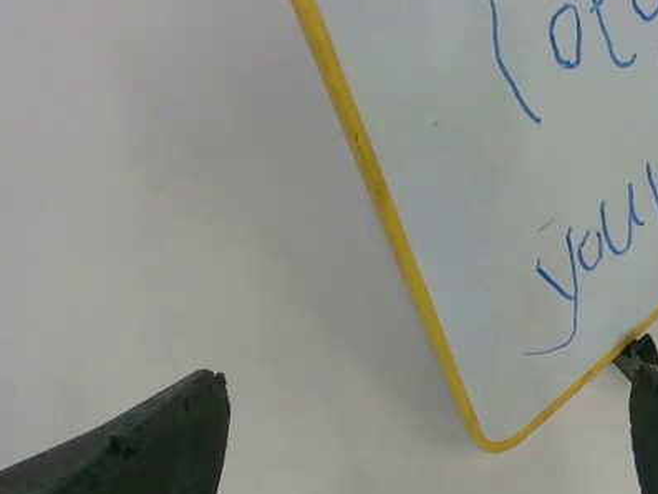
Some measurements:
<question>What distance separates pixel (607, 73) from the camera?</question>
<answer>29.5 centimetres</answer>
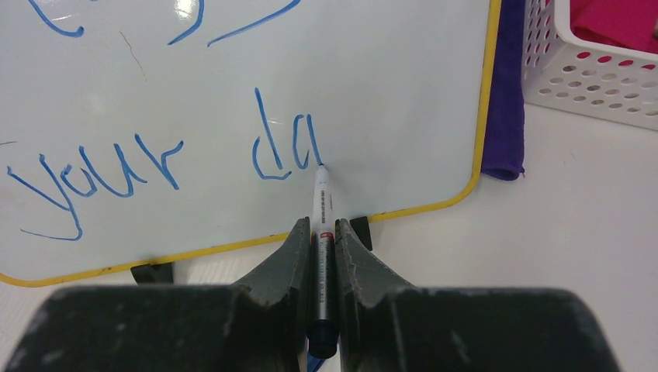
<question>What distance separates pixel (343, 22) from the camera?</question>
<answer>18.1 centimetres</answer>
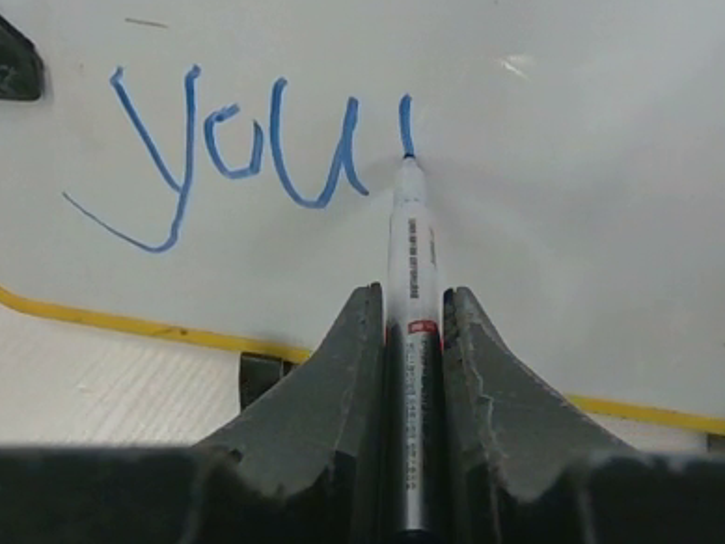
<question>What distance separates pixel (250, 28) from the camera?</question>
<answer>19.4 centimetres</answer>
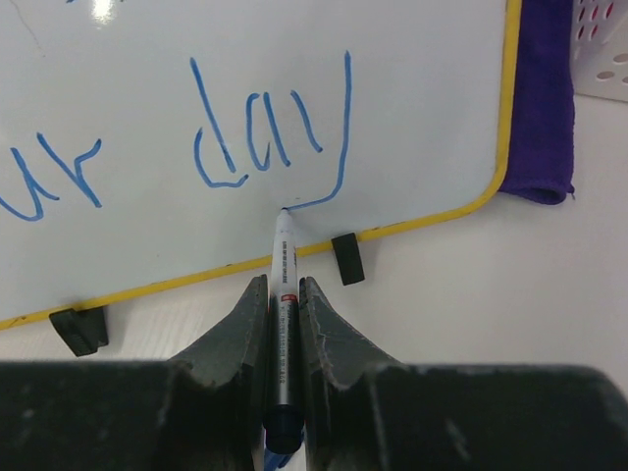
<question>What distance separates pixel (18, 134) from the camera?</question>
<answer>18.1 centimetres</answer>
